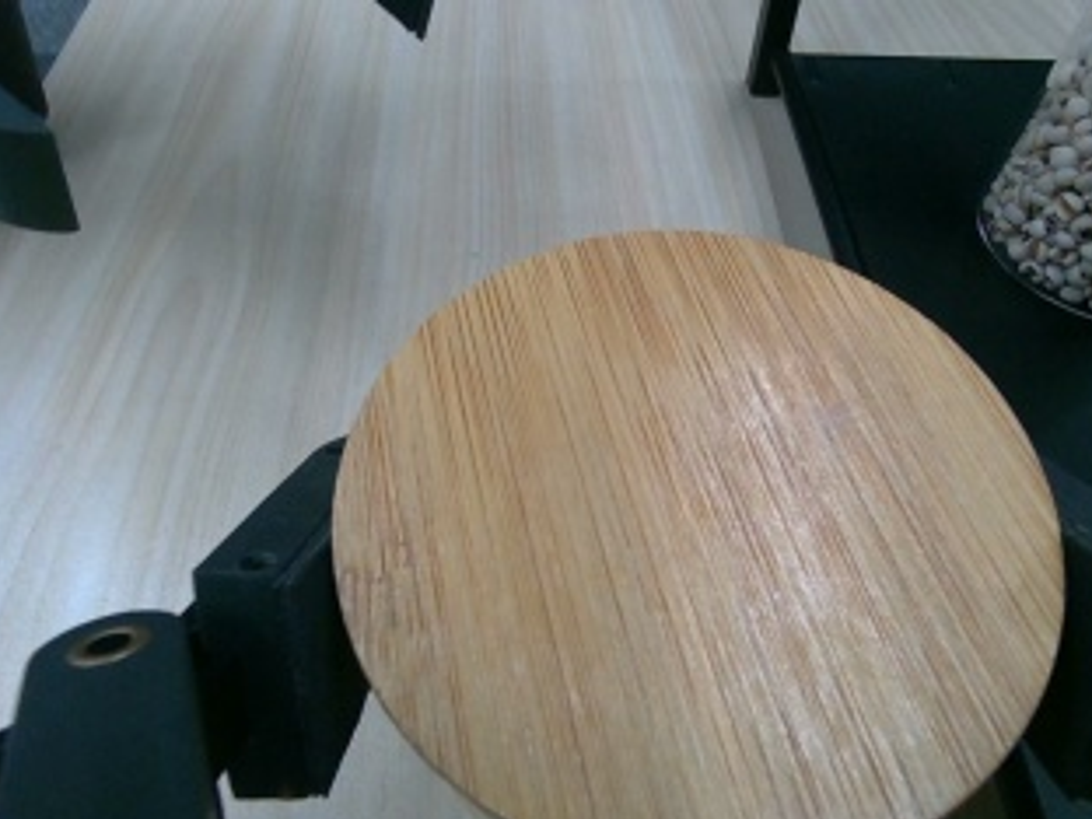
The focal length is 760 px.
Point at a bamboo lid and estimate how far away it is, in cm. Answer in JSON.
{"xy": [698, 526], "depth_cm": 7.5}
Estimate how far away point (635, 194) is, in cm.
31.9
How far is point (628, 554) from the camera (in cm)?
7.3
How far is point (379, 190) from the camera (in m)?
0.313
